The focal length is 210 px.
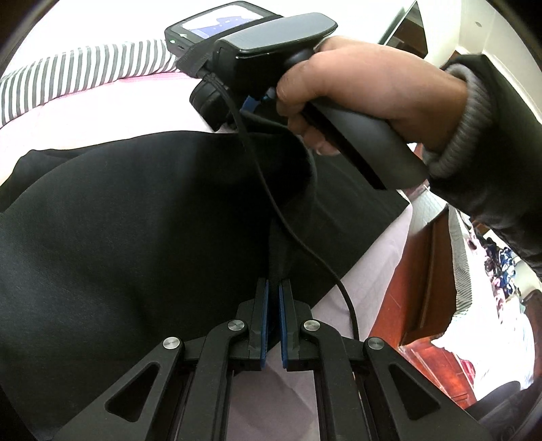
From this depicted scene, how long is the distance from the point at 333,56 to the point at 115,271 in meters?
0.165

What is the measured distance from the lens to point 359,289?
0.173 metres

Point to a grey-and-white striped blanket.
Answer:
(85, 71)

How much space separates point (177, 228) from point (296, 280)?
0.290 ft

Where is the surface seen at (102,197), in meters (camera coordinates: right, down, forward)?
(-0.125, -0.024, 0.115)

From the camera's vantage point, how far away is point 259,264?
140mm

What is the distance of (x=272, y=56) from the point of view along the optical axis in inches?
2.81

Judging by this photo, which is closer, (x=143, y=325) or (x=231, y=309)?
(x=143, y=325)

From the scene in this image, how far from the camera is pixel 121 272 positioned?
0.099 m

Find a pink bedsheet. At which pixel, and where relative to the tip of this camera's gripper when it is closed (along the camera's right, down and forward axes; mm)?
(112, 112), offset (-202, -184, 42)

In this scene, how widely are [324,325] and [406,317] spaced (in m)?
1.207

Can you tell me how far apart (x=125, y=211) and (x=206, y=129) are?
14.7cm

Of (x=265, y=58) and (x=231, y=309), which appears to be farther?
(x=231, y=309)

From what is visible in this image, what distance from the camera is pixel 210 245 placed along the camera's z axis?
0.133 metres

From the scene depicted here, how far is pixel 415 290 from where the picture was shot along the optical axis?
1.091 meters

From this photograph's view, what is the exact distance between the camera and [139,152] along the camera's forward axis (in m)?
0.141

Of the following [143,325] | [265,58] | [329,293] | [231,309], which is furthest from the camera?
[329,293]

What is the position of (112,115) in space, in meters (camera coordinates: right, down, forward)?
(-0.195, -0.142, 0.170)

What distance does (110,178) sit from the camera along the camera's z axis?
123 millimetres
